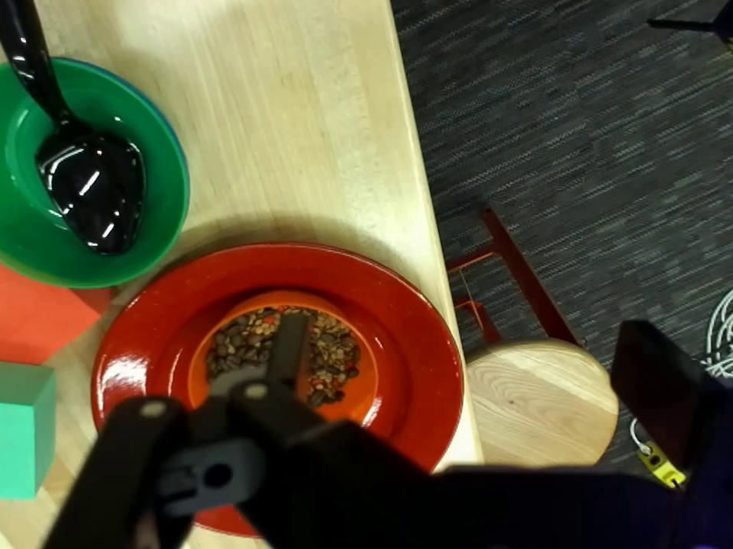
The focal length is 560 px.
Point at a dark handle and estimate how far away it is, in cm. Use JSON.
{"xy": [27, 27], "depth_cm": 22.6}
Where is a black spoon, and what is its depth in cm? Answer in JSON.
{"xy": [88, 161], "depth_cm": 28.8}
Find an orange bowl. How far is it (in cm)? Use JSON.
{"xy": [352, 409], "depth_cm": 40.5}
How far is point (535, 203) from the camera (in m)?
1.484
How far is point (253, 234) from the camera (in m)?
0.361
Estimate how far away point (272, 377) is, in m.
0.122
